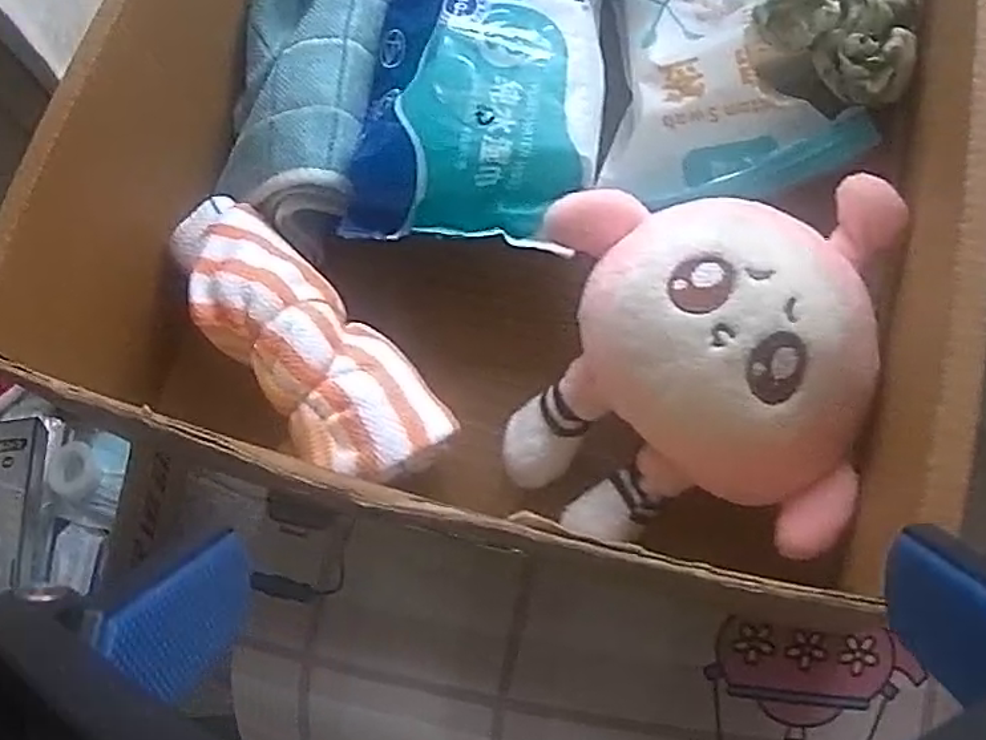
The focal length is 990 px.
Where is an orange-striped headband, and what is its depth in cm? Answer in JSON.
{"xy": [318, 352], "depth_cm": 31.0}
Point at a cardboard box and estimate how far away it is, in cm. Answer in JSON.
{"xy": [55, 140], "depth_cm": 27.7}
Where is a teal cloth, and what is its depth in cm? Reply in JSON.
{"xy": [304, 20], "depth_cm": 35.7}
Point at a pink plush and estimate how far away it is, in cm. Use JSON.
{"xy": [732, 342], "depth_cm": 27.2}
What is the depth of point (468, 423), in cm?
33.6
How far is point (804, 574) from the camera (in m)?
0.292
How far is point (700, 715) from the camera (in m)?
0.303
